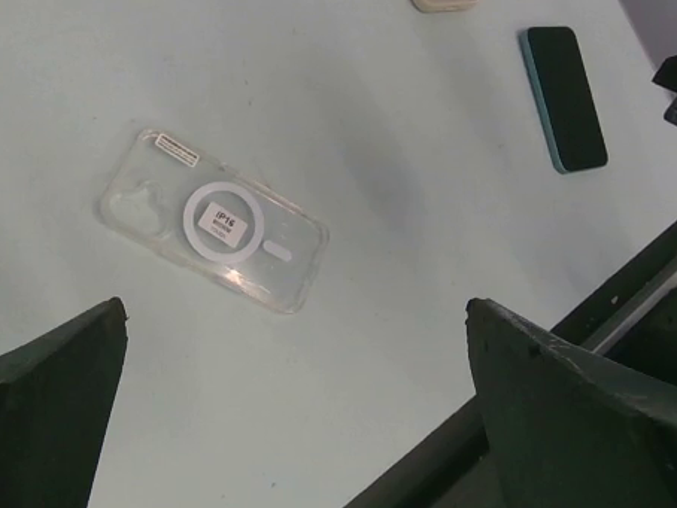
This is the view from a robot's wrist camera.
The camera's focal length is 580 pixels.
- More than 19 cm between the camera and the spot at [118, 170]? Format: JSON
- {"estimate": true}
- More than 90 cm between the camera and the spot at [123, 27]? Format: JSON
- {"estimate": false}
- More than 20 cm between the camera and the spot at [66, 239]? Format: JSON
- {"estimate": true}
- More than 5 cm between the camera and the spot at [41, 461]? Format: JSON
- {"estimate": true}
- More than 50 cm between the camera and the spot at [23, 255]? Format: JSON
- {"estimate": false}
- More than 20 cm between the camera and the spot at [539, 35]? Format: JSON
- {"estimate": true}
